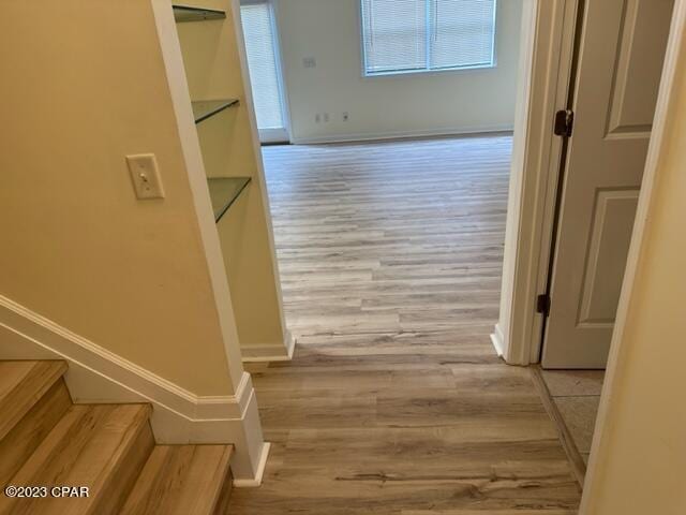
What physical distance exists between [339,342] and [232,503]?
0.98m

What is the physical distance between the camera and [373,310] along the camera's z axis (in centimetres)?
272

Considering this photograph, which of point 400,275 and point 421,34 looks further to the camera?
point 421,34

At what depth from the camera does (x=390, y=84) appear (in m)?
6.89

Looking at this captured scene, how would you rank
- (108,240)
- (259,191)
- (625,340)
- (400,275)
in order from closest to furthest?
(625,340), (108,240), (259,191), (400,275)

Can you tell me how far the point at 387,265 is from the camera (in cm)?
325

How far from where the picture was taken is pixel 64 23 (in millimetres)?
1123

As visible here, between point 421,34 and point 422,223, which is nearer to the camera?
point 422,223

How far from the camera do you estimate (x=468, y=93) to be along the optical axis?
6855 mm

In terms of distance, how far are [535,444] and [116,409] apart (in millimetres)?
1488

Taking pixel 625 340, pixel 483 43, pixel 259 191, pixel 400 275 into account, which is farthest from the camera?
pixel 483 43

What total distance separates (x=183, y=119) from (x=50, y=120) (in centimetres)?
34

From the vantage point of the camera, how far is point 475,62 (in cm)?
675

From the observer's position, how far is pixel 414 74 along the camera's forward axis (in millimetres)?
6820

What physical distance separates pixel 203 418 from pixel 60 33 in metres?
1.19

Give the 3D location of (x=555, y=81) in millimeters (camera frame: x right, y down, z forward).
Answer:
(748, -620, 1673)

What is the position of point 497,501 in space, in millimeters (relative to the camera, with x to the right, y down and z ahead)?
(509, 802, 1564)

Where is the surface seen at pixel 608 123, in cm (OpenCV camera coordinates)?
(94, -47, 169)

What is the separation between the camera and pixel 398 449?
1787mm

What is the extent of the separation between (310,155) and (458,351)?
4.77 metres

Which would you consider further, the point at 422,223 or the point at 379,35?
the point at 379,35

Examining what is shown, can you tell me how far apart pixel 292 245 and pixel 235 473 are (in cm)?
218

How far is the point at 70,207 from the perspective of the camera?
1330 mm
